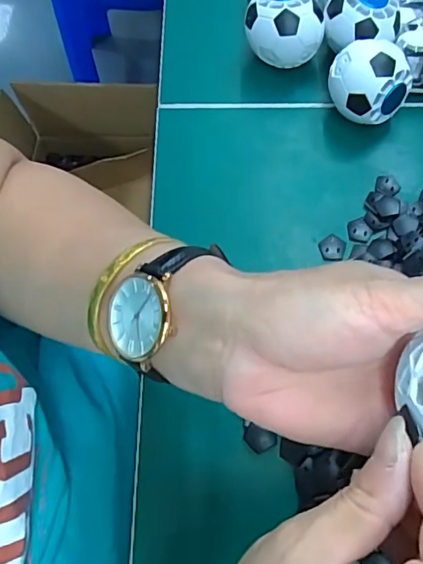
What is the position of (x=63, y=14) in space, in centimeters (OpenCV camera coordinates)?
(-39.5, -73.5, 131.5)

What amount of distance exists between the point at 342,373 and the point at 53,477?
0.617 ft

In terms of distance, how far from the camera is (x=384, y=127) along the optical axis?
0.359 metres

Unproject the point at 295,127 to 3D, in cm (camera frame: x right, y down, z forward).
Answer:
(7.0, -12.8, 37.4)

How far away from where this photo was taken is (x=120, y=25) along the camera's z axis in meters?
1.327

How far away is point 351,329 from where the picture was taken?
0.165 m

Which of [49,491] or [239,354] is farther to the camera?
[49,491]

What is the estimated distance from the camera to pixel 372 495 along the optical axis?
0.530 ft

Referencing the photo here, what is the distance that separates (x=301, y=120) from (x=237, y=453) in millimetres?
252

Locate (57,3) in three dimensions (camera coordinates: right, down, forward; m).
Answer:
(-0.392, -0.727, 1.248)

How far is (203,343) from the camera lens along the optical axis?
192 millimetres

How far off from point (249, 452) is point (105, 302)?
140mm

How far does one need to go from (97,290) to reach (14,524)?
109 mm

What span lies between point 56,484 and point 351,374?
0.625ft

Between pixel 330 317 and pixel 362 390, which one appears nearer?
pixel 330 317

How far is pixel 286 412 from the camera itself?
0.189 metres

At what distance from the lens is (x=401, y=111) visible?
36.4cm

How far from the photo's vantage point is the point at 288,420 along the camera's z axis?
19.1 cm

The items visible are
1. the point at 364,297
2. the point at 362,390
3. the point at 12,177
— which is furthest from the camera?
the point at 12,177

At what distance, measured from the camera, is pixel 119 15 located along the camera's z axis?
1.293 meters

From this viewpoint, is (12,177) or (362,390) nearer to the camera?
(362,390)

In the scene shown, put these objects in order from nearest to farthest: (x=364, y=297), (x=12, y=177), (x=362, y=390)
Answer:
(x=364, y=297) < (x=362, y=390) < (x=12, y=177)

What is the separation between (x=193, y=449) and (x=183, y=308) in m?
0.140
